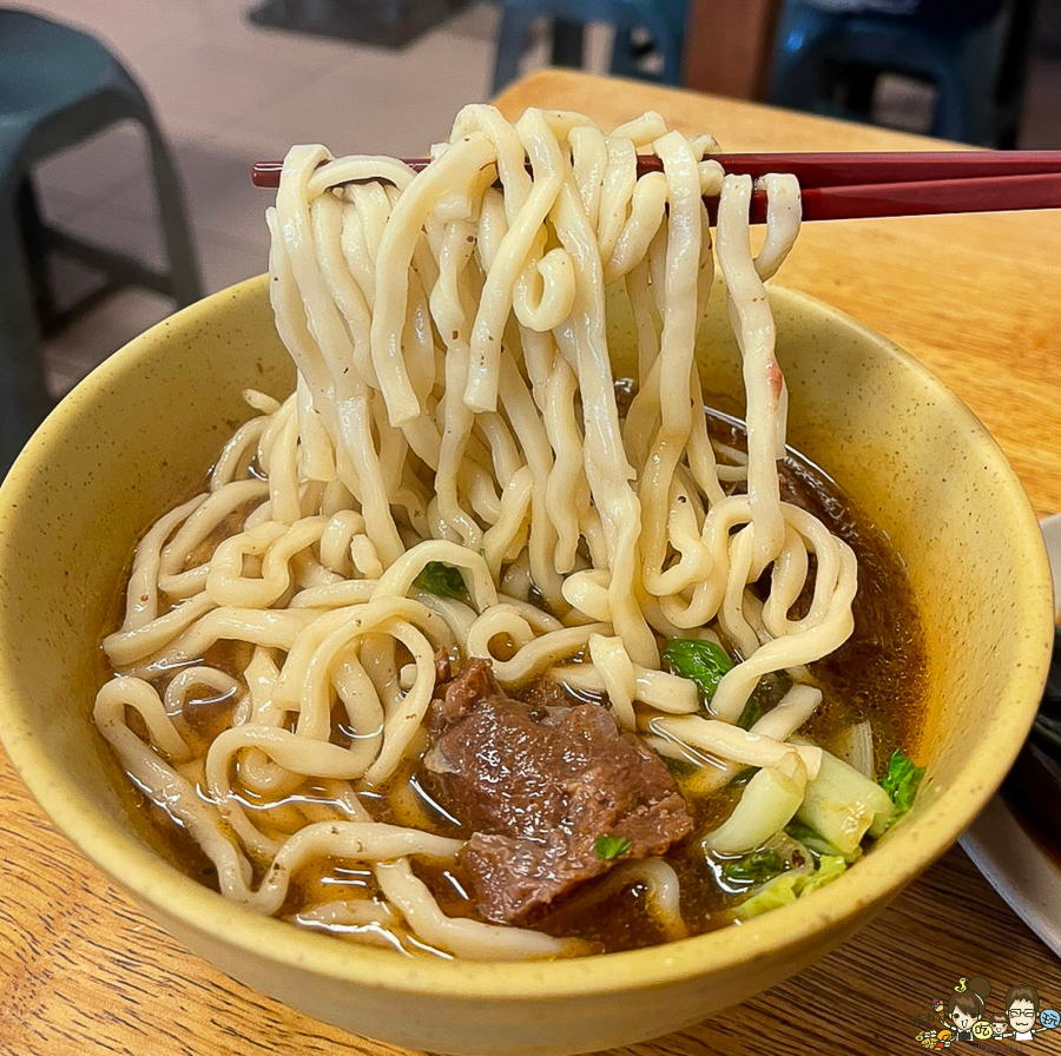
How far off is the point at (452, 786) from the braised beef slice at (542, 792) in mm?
About 18 mm.

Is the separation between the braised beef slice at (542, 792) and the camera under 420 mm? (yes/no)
Yes.

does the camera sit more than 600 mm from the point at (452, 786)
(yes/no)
No.

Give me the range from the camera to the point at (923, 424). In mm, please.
About 337 mm.

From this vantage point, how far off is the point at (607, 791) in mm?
About 298 mm.

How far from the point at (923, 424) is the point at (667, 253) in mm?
About 65 mm.

